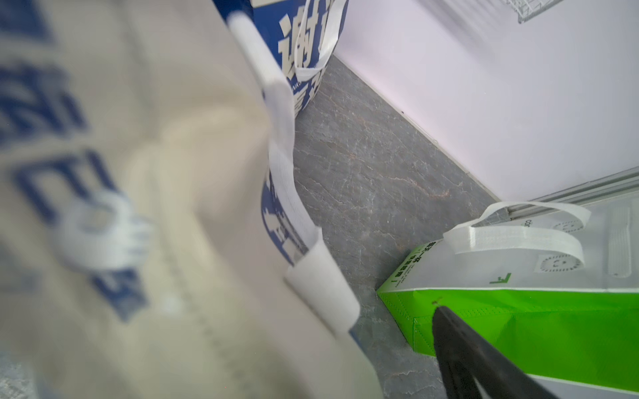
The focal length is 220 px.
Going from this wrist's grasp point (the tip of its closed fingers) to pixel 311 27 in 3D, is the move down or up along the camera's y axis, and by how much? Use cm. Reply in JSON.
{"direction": "up", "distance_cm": 21.4}

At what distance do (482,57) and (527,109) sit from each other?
14.1cm

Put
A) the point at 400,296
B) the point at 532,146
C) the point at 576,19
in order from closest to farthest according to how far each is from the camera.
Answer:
the point at 400,296 < the point at 576,19 < the point at 532,146

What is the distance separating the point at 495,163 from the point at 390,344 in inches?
19.15

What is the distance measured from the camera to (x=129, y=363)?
50mm

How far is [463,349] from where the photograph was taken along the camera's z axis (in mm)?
74

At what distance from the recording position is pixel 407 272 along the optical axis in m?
0.326

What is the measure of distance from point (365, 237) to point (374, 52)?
391 millimetres

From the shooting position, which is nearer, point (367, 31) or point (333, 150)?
point (333, 150)

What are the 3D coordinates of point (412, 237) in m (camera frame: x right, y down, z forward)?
(0.175, 0.078, 0.428)

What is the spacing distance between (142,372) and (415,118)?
621mm

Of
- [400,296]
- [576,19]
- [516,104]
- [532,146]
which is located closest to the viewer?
[400,296]

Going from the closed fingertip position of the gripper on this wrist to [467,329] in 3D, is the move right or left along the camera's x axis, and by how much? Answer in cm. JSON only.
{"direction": "right", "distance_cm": 5.1}

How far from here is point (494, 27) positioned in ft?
1.305

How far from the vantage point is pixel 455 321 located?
0.083 meters

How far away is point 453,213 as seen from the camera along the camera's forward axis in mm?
510

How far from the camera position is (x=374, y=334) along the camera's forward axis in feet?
1.074

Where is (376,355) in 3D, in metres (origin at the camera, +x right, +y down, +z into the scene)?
(0.079, 0.214, 0.318)

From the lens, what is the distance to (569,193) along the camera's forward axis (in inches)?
20.78

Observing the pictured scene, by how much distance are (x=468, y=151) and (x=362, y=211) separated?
364 mm

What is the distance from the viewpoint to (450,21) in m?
0.418

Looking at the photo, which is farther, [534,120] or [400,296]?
[534,120]

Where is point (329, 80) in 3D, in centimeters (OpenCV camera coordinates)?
(1.9, -23.2, 49.0)

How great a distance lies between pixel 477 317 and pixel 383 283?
0.489ft

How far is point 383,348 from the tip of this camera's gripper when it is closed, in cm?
29.5

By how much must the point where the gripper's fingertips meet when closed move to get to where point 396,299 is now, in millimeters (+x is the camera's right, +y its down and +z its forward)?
(106, 89, 222)
